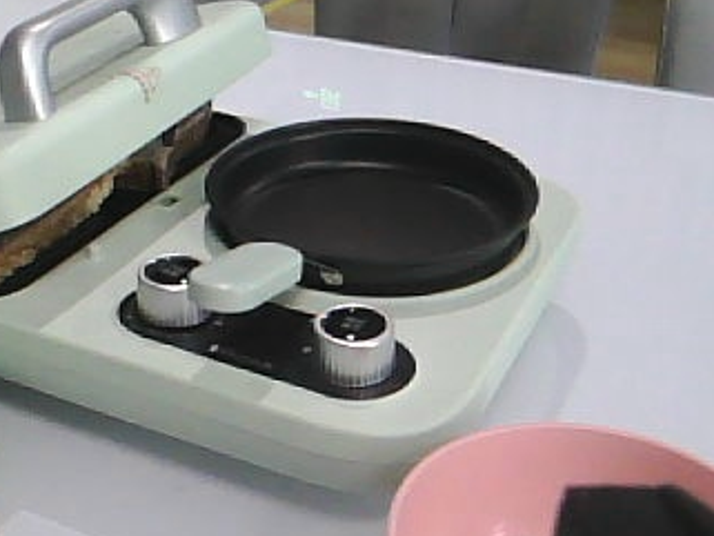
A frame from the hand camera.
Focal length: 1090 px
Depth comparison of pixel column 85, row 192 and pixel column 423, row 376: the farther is pixel column 85, row 192.
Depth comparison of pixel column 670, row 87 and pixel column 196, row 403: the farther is pixel column 670, row 87.
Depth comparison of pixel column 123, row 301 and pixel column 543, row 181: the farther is pixel column 543, row 181.
